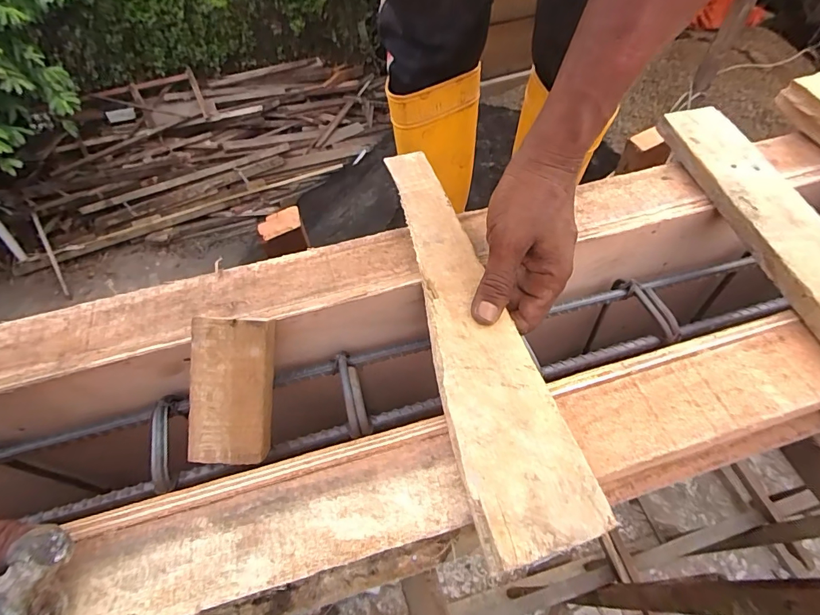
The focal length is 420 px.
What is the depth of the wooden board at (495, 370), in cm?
31.8
